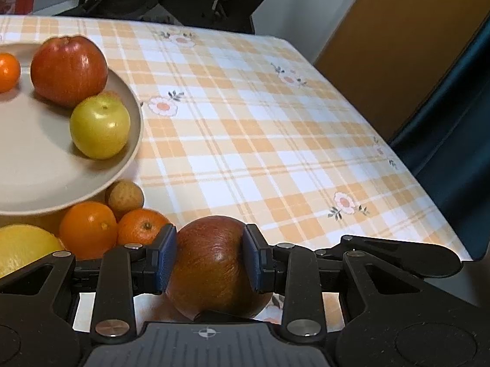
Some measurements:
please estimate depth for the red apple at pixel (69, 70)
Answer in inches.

roughly 9.5in

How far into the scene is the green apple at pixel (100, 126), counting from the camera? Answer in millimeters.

roughly 222mm

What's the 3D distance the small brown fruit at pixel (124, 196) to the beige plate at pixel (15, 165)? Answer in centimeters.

roughly 9.0cm

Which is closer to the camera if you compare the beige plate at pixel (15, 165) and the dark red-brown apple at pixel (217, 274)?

the dark red-brown apple

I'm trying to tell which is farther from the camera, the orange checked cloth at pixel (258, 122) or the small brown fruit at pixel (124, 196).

the orange checked cloth

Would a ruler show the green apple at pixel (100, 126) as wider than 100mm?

no

